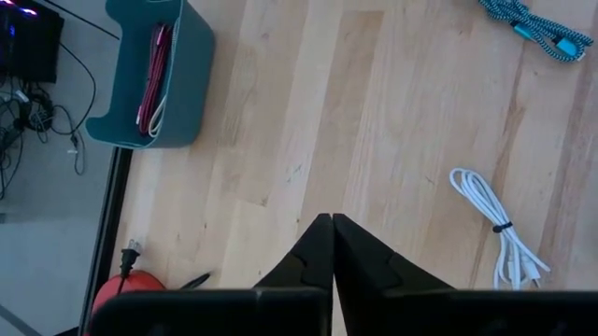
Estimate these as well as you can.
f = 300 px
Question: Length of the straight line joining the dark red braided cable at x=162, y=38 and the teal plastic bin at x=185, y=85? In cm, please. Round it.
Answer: 12 cm

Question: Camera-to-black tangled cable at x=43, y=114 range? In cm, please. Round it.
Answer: 198 cm

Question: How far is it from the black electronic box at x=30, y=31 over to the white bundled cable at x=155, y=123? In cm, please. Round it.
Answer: 225 cm

